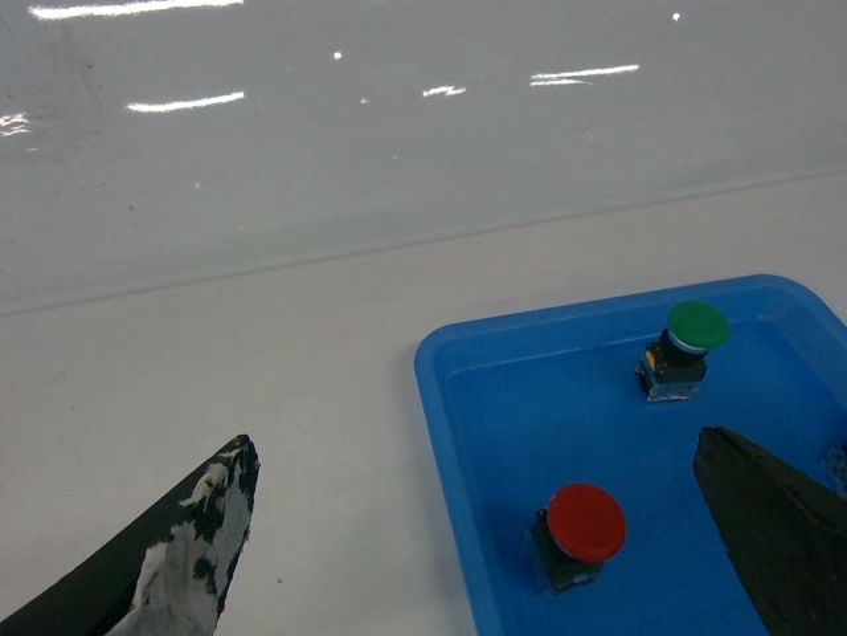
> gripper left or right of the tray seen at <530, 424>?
left
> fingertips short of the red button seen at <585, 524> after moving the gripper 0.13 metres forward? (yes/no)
No.
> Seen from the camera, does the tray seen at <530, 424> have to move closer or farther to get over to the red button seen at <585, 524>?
closer
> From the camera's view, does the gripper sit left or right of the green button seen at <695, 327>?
left
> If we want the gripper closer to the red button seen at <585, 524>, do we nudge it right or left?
right
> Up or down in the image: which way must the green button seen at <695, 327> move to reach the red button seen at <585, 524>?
down
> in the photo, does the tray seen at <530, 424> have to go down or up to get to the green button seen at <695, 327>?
up
